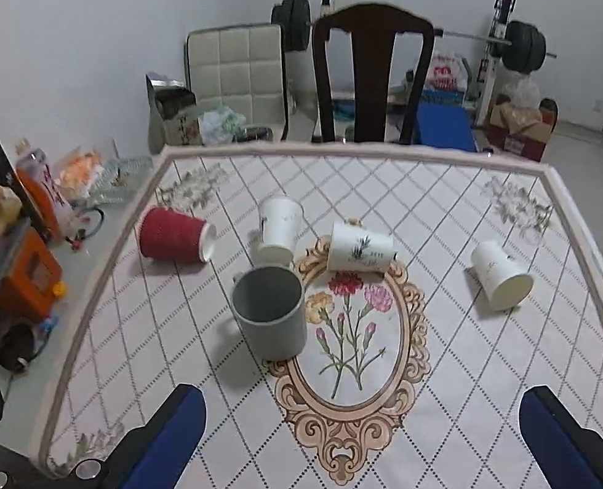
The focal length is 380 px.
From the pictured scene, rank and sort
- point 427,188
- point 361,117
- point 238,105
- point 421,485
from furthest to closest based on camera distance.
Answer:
point 238,105
point 361,117
point 427,188
point 421,485

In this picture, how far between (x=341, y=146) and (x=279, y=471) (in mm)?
631

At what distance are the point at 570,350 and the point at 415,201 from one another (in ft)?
1.21

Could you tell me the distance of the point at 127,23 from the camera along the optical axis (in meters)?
0.94

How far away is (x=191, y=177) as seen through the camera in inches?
29.61

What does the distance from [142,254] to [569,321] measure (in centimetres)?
66.8

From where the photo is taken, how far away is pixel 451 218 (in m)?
0.62

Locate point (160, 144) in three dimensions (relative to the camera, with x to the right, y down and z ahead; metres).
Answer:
(-0.518, -0.364, 1.281)

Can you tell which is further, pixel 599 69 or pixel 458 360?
pixel 599 69

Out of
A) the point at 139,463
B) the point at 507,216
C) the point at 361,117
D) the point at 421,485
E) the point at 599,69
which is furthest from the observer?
the point at 599,69

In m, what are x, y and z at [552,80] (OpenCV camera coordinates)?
(1.670, -1.209, 2.039)

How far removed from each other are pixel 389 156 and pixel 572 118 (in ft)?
8.01

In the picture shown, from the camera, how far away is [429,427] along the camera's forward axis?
38.5cm

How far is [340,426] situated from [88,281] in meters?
0.48

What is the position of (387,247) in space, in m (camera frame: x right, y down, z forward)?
(0.118, 0.003, 0.516)

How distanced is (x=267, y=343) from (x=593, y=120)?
9.918ft

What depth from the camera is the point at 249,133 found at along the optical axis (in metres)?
1.40

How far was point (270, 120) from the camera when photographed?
1482mm

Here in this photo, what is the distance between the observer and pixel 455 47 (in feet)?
6.71

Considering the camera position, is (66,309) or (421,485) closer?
(421,485)

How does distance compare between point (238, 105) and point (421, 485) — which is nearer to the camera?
point (421, 485)

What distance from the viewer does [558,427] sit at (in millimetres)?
74

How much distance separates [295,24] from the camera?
177.6cm
